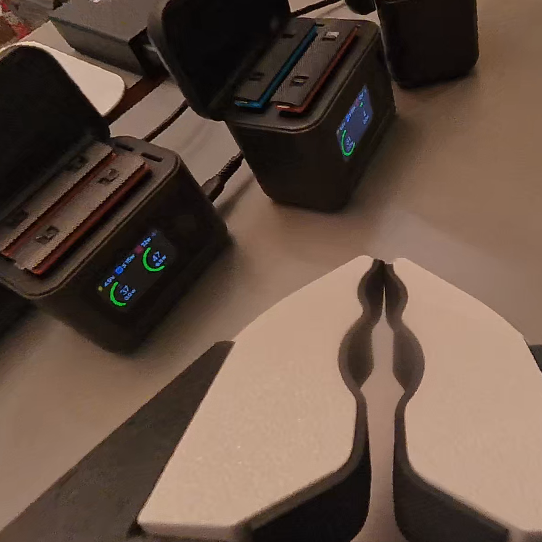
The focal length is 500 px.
- Depth reading at the spot at pixel (307, 169)? No need to be exact.
- 22 cm
- Guess how far the spot at pixel (460, 514) is from the lens. No need to be exact.
- 6 cm
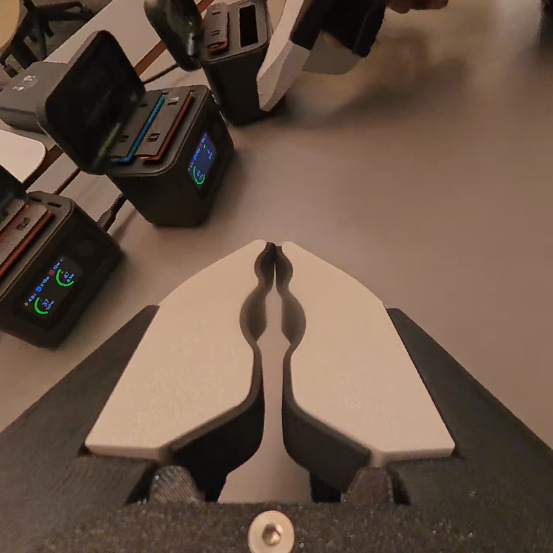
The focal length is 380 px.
- Depth reading at the spot at pixel (257, 475)? No need to be exact.
- 16 cm
- Guess how far the grey table near (512, 212) is from the lens. No need to be exact.
- 19 cm
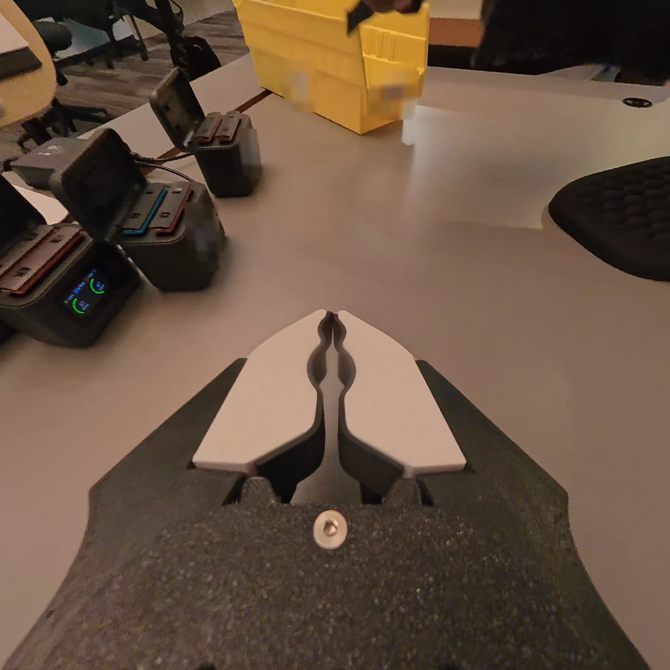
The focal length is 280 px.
- Depth reading at the spot at pixel (668, 60)? No need to be exact.
- 18 cm
- Guess how far the spot at pixel (288, 178) is from the lens. No need to be exact.
- 32 cm
